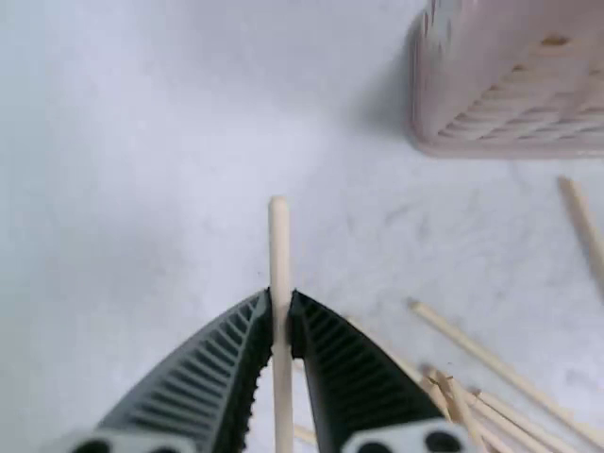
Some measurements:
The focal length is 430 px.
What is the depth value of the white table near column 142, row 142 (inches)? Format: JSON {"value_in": 8.8}
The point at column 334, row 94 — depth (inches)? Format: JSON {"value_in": 8.4}
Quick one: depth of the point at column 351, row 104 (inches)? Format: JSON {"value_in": 8.3}
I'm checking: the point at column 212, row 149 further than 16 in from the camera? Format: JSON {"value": false}
